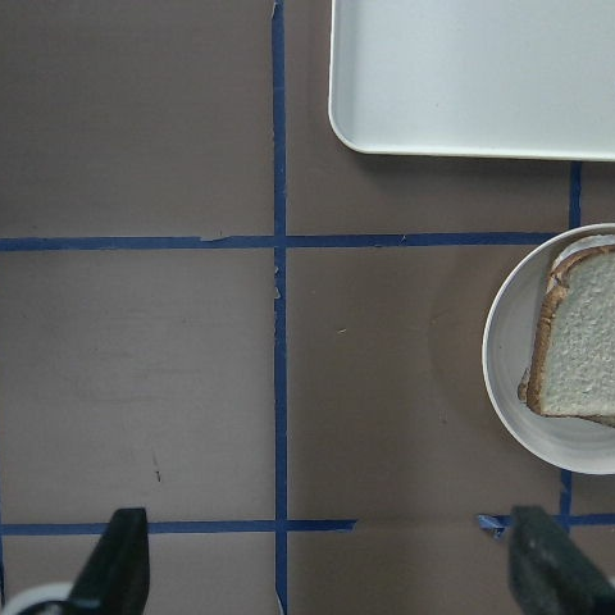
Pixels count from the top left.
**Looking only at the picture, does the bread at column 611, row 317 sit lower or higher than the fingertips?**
higher

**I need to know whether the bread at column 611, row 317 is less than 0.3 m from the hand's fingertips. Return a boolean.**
false

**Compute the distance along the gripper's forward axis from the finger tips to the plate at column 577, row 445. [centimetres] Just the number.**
32.0

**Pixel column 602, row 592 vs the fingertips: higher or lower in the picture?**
lower

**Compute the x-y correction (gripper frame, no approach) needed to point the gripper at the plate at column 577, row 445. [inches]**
9.1 right; 3.5 down

